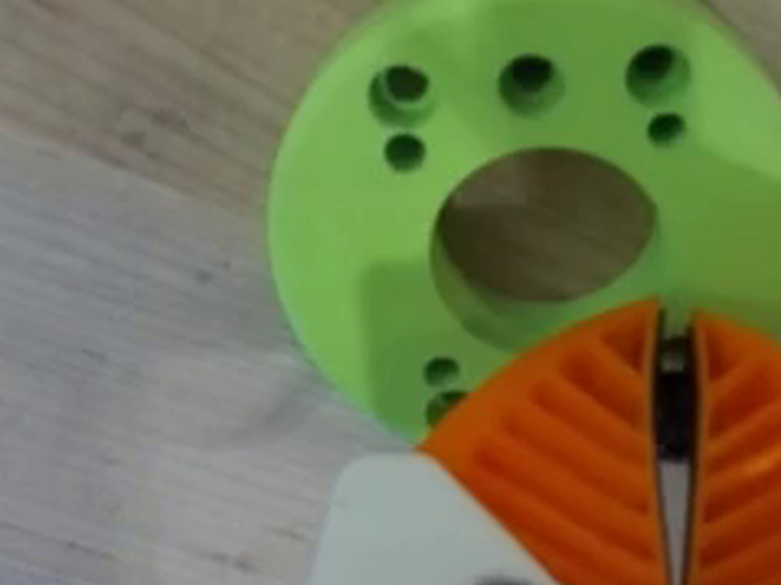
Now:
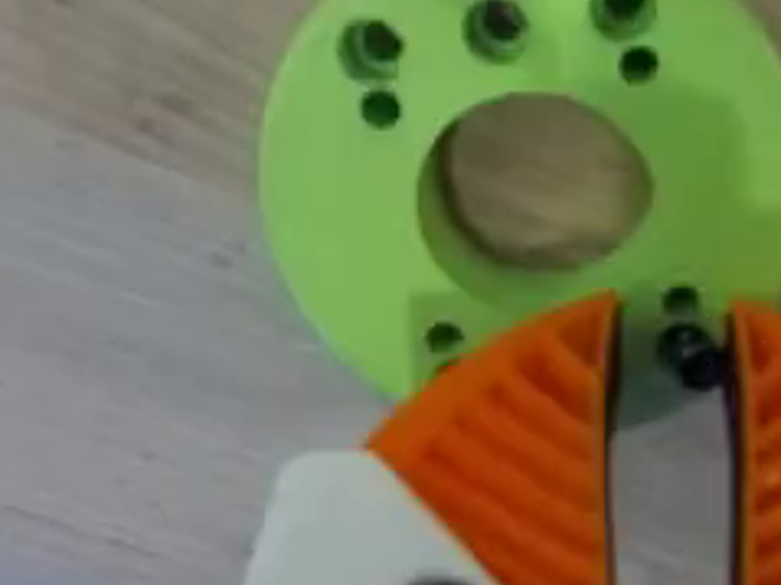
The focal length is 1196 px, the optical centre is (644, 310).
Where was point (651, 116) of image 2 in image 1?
[671, 175]
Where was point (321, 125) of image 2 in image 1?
[342, 161]
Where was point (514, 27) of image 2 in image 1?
[542, 82]
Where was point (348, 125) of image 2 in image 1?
[369, 164]
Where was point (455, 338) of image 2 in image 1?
[451, 371]
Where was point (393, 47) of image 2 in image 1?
[419, 90]
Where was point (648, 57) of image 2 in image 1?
[676, 122]
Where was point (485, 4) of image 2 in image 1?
[520, 60]
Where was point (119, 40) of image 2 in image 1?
[112, 53]
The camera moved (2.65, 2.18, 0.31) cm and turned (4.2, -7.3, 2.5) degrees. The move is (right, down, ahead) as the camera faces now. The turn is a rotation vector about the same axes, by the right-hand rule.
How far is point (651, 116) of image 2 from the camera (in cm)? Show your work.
Same point in image 1: (671, 175)
Lens distortion: small
Corrected for the turn = (671, 175) rotated by (-4.2, 7.3, -2.5) degrees = (820, 258)
Disparity in x = 820 - 651 = 169 px
Pixels from centre = 820 - 644 = 176 px
Depth = (focal length × move right - pixels from centre × move ahead) / disparity = (1196 × 2.65 - 176 × 0.31) / 169 = (3169.4 - 54.56) / 169 = 3114.84 / 169 = 18.4 cm
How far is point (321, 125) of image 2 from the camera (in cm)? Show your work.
Same point in image 1: (342, 161)
Lens distortion: small
Corrected for the turn = (342, 161) rotated by (-4.2, 7.3, -2.5) degrees = (497, 262)
Disparity in x = 497 - 321 = 176 px
Pixels from centre = 497 - 644 = -147 px
Depth = (focal length × move right - pixels from centre × move ahead) / disparity = (1196 × 2.65 - (-147) × 0.31) / 176 = (3169.4 - (-45.57)) / 176 = 3214.97 / 176 = 18.3 cm
